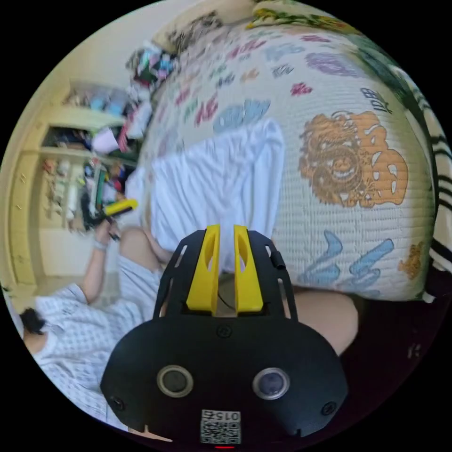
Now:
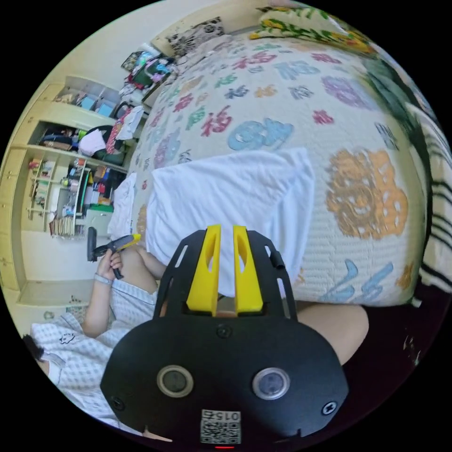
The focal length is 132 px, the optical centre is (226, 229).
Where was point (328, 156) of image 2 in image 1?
[303, 123]
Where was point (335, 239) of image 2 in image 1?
[311, 208]
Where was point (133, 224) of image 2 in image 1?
[141, 212]
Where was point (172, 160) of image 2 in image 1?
[171, 151]
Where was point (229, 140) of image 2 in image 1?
[214, 125]
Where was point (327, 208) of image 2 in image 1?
[301, 175]
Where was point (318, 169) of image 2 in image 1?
[291, 137]
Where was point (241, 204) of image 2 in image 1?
[218, 180]
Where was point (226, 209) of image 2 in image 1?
[207, 186]
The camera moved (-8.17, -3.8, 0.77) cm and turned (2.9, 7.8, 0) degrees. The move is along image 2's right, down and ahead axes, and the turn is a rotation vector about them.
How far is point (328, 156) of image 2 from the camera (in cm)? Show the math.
Match in image 1: (303, 123)
Lens distortion: too large to triangulate
Depth by eye ≈ 17.7 cm
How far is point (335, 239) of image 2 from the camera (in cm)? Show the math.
Match in image 1: (311, 208)
Lens distortion: too large to triangulate
Depth by eye ≈ 17.3 cm
